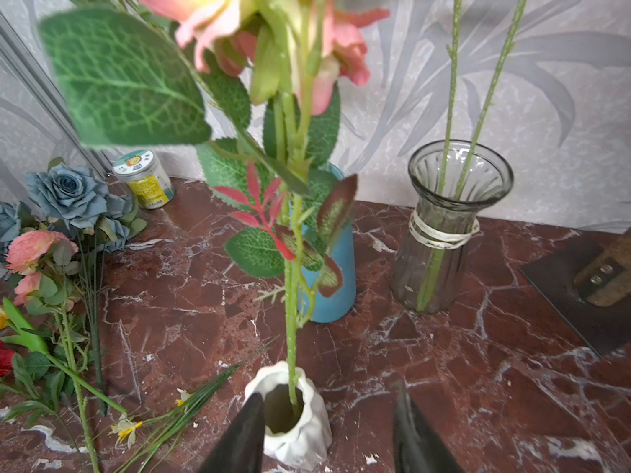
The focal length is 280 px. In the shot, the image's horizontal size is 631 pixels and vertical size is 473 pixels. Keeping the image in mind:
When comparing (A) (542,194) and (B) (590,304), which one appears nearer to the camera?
(B) (590,304)

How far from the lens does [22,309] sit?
18.62 inches

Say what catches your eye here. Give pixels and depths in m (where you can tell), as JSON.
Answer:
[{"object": "small white ribbed vase", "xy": [300, 430], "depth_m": 0.190}, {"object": "glass vase", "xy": [448, 234]}]

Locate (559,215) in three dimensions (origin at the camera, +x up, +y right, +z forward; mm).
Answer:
(36, 448, 498)

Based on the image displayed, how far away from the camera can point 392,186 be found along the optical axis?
55.8cm

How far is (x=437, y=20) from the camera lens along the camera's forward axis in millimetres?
369

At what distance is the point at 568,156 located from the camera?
1.409ft

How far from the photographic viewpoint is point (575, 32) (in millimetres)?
335

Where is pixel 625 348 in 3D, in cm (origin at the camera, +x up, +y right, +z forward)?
(-14.0, 41.6, 35.5)

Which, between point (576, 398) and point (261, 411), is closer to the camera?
point (261, 411)

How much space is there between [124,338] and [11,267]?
0.179 metres

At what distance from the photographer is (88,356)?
42.8 centimetres

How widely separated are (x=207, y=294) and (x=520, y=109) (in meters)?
0.557

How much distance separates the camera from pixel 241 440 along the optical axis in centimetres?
7.2

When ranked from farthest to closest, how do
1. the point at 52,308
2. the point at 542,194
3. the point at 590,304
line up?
the point at 542,194
the point at 52,308
the point at 590,304

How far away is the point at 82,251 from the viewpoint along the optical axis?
0.488m

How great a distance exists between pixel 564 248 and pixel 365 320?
35.9cm

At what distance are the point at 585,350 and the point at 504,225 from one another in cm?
21.5
